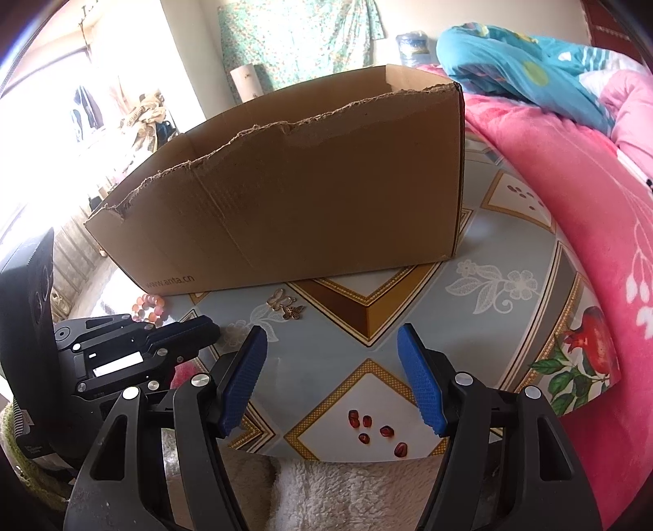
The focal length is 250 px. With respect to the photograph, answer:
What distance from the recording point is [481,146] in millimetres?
214

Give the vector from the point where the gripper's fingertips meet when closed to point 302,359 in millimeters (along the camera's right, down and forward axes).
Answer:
(-20, 17, 14)

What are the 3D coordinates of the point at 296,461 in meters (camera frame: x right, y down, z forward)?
(-0.020, 0.102, 0.104)

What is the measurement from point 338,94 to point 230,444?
13.82 inches

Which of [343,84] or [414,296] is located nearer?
[414,296]

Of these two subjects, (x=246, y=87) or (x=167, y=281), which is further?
(x=246, y=87)

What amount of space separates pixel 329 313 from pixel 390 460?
0.10m

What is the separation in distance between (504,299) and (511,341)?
2.7 centimetres

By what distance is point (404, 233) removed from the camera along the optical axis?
0.465ft

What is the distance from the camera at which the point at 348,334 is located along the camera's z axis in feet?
0.48

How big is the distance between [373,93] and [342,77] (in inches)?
1.65

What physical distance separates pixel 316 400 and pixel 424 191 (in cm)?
12.5

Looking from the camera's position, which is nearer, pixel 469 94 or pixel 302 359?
pixel 302 359

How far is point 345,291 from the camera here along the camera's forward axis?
0.555 feet

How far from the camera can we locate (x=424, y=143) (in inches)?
3.91

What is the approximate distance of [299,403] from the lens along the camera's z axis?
0.12 meters

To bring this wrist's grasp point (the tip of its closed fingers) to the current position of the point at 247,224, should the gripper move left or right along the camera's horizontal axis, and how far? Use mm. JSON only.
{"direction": "left", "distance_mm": 52}

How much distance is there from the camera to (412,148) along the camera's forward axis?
0.10 m

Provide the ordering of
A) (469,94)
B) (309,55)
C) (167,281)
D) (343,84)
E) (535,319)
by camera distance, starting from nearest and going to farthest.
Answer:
1. (535,319)
2. (167,281)
3. (343,84)
4. (469,94)
5. (309,55)

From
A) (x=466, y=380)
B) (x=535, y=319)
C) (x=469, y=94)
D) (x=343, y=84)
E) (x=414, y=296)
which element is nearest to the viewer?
(x=466, y=380)

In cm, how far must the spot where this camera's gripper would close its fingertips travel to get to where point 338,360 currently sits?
1.8

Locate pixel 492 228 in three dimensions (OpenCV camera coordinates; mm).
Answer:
(116, -30, 155)

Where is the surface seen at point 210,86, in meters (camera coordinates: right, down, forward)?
(-0.967, -1.442, 1.405)

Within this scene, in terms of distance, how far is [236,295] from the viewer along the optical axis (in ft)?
0.63

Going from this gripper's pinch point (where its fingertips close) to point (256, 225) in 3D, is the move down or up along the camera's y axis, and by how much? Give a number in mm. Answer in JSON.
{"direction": "up", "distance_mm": 63}

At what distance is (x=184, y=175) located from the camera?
0.11m

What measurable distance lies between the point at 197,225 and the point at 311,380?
11.8cm
